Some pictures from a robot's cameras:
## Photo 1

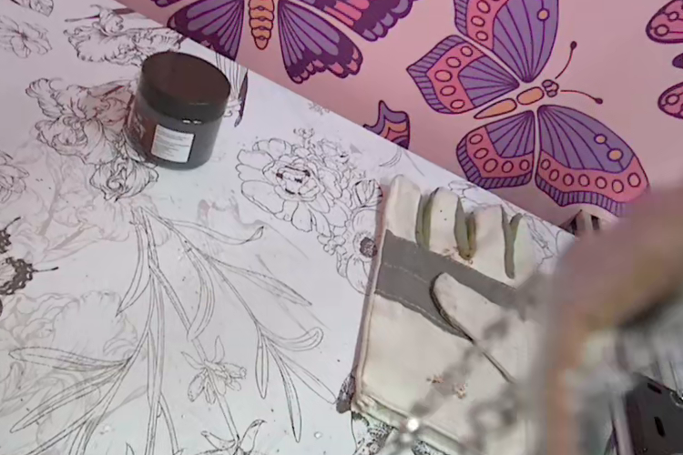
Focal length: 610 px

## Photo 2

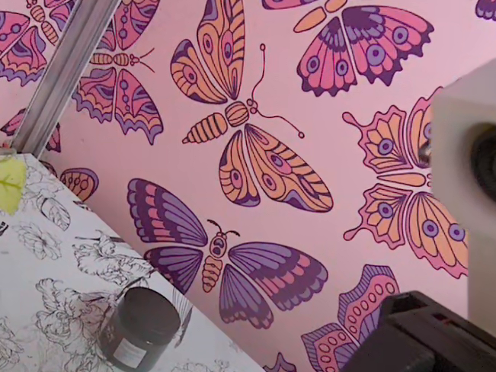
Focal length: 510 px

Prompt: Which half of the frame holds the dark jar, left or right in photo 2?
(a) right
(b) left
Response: b

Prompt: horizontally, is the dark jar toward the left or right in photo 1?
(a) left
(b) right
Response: a

